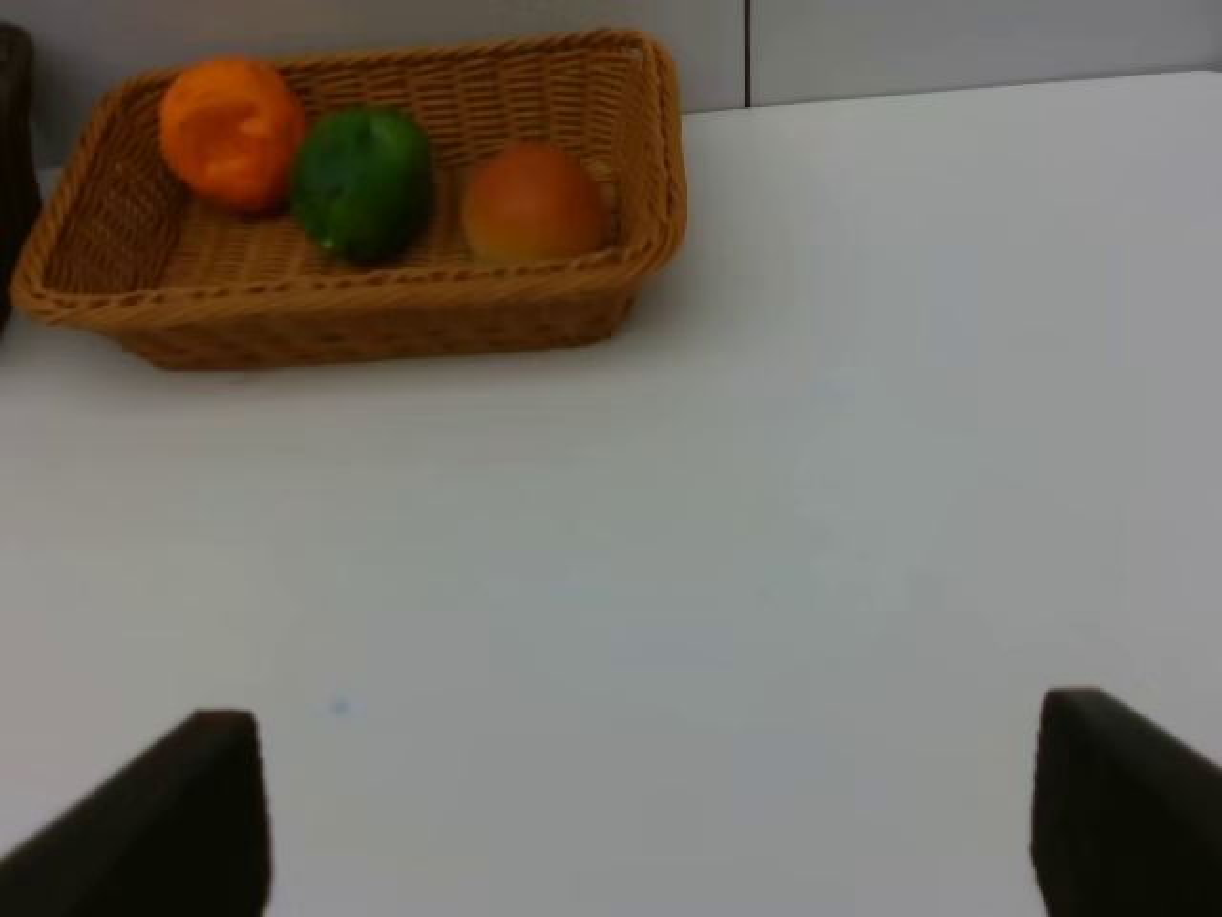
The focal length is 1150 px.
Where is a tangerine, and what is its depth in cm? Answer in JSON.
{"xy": [231, 128], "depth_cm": 56.2}
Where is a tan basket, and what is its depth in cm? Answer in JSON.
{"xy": [346, 314], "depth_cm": 48.3}
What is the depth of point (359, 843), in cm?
39.1
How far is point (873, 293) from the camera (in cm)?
53.8
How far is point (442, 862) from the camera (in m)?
0.383
